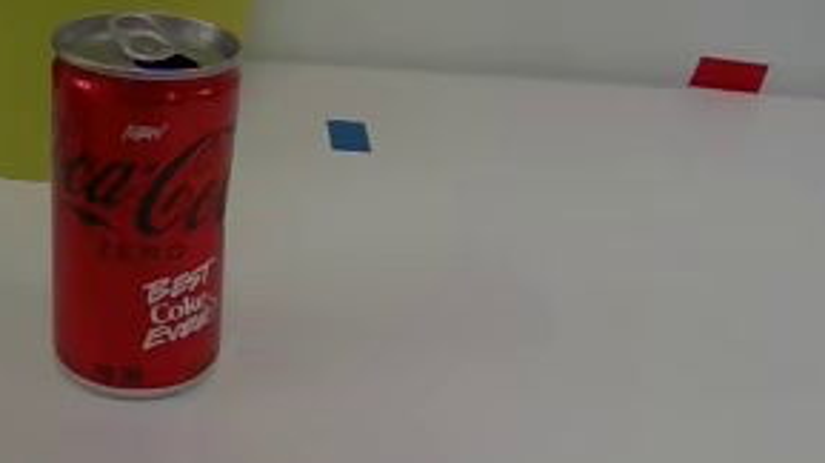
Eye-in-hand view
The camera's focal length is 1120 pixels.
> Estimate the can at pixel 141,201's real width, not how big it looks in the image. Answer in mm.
About 49 mm, judging by the image.
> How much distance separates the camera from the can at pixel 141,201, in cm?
I'd say 30.3 cm.
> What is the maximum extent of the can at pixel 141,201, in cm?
Approximately 11.1 cm.
